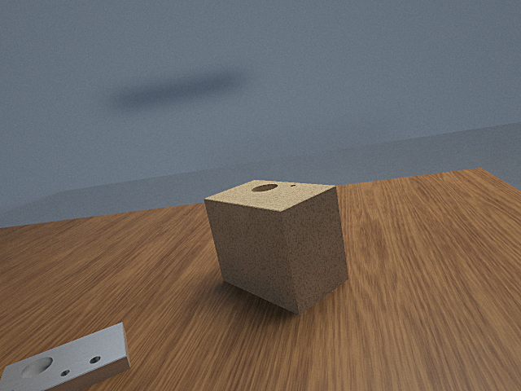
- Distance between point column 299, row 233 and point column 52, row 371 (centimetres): 16.9
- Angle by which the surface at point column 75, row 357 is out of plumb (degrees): 90
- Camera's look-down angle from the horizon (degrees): 15
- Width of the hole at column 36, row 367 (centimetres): 1.8
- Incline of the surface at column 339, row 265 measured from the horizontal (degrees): 90
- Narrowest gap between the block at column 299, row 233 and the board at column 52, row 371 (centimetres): 8.5
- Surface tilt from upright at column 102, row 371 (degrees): 1
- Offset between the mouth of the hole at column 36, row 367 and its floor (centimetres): 0.7
